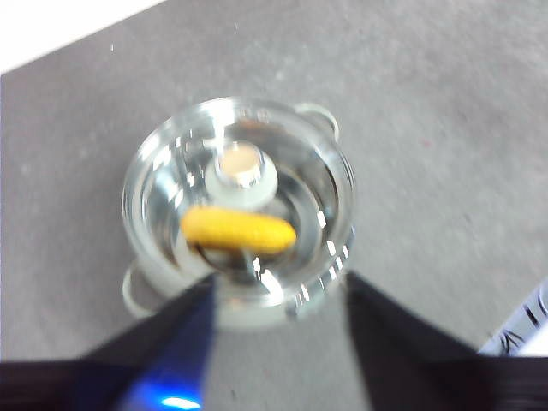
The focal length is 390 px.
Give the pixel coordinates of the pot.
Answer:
(318,116)

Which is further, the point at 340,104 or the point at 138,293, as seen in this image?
the point at 340,104

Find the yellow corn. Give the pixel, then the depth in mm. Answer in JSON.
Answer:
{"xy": [240, 229], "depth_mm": 444}

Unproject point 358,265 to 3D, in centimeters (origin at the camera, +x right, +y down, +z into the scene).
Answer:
(10.5, 8.0, 52.3)

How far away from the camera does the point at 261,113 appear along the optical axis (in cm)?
44.9

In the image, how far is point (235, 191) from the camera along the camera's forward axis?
35.9 centimetres

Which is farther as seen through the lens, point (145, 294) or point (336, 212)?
point (145, 294)

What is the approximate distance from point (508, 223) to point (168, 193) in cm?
47.0

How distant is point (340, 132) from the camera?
62.1 cm

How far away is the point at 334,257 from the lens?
38.3 centimetres

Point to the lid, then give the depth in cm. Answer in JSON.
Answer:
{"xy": [162, 170], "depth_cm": 43.5}

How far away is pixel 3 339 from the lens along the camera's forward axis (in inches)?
18.34

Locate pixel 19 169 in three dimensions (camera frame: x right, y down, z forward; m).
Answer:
(-0.382, -0.054, 0.572)

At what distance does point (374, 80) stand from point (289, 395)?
0.510 meters

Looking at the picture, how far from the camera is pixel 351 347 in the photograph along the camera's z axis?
0.475 meters

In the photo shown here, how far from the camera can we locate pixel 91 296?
49.3 cm

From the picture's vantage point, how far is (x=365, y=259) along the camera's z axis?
52.7 cm

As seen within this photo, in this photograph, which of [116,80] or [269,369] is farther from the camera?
[116,80]

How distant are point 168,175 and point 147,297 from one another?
0.165m

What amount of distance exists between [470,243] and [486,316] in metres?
0.099
